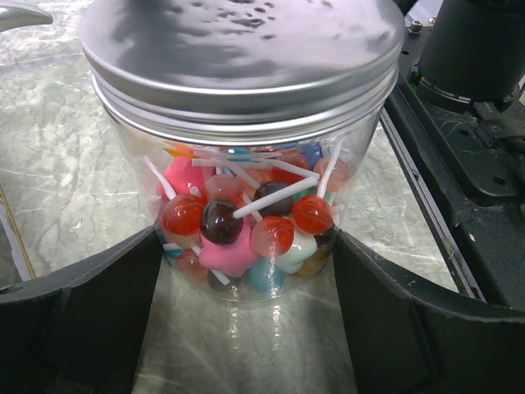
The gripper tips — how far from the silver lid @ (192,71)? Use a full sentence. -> From the end effector fingertips to the silver lid @ (192,71) it is 95 mm.
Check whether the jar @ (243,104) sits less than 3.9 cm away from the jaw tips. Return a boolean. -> false
